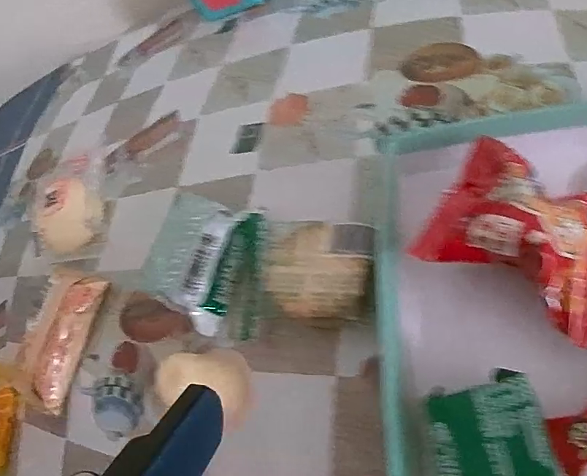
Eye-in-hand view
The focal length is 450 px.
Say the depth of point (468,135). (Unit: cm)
Approximately 20.1cm.
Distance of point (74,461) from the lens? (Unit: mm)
Point (74,461) sits about 254mm away.
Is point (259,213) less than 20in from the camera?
yep
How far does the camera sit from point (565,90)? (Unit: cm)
Roughly 21.5cm from the viewpoint.
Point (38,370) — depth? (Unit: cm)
Roughly 26.2cm.
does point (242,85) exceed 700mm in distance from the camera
nope
